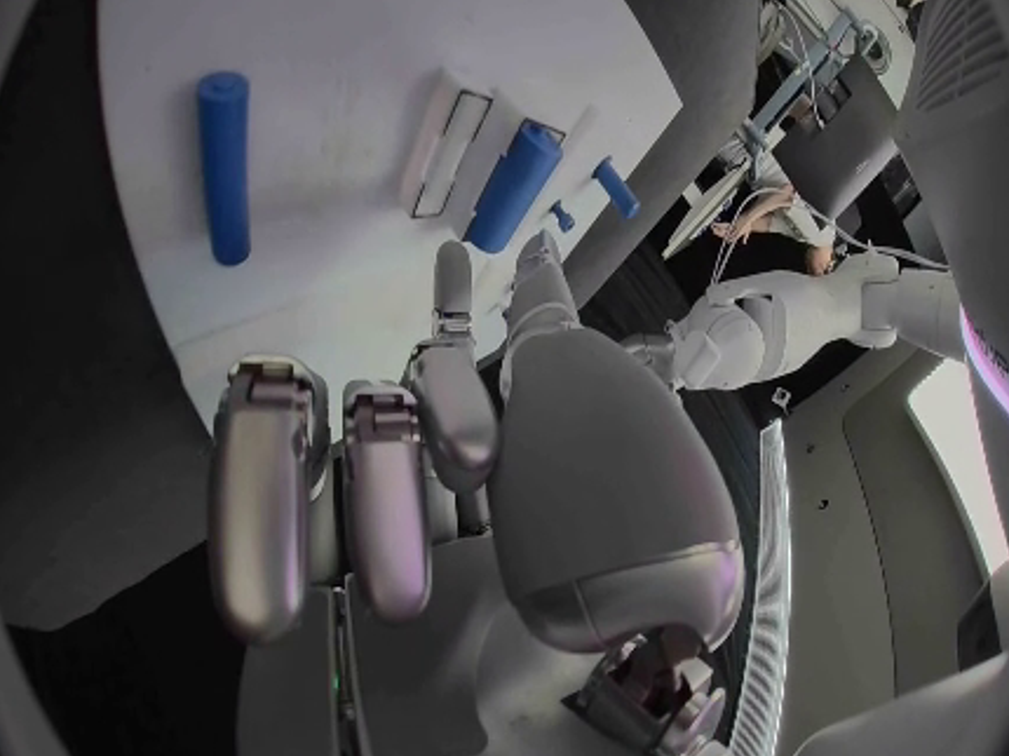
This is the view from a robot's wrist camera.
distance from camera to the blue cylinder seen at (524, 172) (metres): 0.144
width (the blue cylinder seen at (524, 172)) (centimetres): 2.3
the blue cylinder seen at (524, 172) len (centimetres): 6.1
